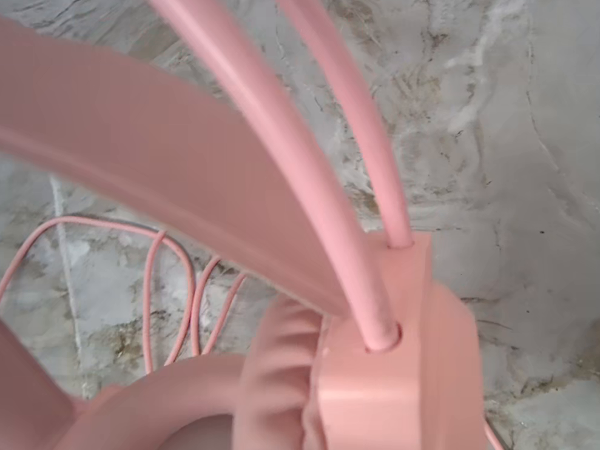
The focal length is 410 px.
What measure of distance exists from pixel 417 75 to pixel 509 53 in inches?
2.48

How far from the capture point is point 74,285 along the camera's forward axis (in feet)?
1.078

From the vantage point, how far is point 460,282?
225 mm

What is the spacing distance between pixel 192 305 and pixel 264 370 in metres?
0.226

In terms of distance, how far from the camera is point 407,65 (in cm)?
28.2

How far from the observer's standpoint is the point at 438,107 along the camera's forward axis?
0.865 ft

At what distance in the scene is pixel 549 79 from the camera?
0.241m

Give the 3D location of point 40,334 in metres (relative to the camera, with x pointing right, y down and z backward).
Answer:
(-0.172, 0.072, -0.327)

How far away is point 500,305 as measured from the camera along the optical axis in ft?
0.698

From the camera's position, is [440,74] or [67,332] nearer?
[440,74]

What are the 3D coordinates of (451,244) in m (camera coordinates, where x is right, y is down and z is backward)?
(0.092, 0.011, -0.234)

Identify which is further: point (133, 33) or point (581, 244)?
point (133, 33)

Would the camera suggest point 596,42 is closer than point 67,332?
Yes

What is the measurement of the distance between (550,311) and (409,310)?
0.187 meters

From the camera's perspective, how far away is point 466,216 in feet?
0.772

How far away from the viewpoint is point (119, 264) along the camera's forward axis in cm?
32.0

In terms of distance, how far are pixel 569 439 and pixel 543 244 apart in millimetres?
99

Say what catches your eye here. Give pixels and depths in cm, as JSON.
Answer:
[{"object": "raised pink ear cup", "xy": [387, 426], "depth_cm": 5.6}]
